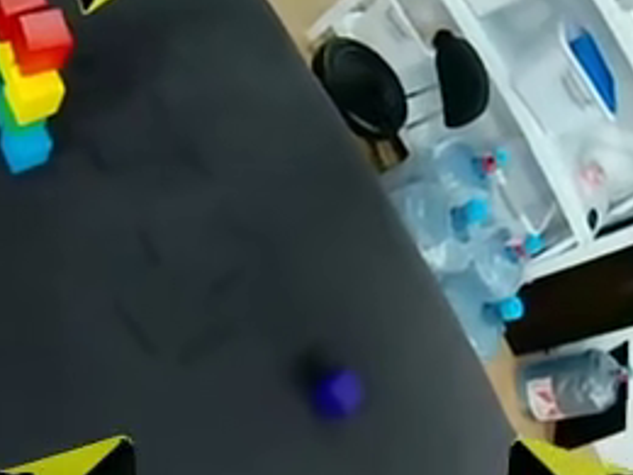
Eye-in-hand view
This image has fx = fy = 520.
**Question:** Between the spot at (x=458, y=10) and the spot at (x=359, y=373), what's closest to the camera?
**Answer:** the spot at (x=359, y=373)

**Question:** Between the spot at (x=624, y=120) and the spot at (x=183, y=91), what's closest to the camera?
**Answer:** the spot at (x=183, y=91)

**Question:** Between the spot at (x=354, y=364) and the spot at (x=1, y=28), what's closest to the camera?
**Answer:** the spot at (x=1, y=28)

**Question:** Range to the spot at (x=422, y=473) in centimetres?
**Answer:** 48.5 cm

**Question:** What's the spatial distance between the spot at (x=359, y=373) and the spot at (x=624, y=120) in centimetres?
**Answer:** 157.9 cm

